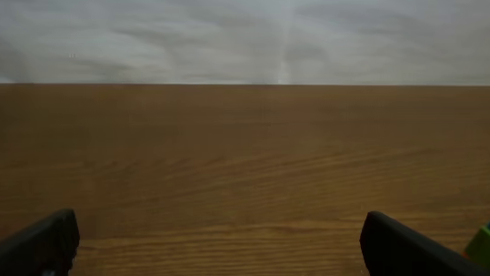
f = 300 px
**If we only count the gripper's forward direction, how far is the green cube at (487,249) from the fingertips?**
0.099 metres

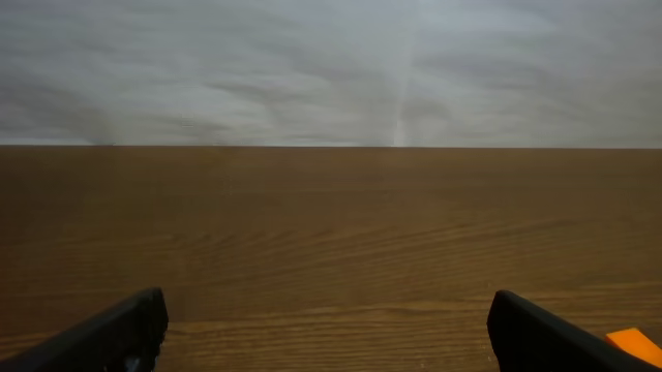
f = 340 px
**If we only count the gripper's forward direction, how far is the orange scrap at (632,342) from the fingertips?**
0.152 metres

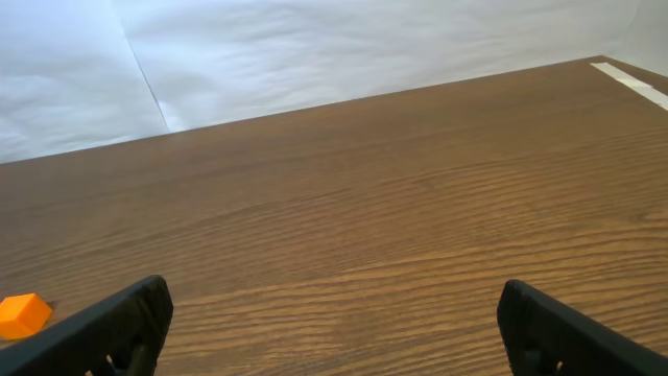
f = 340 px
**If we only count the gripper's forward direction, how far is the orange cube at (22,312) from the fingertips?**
0.128 metres

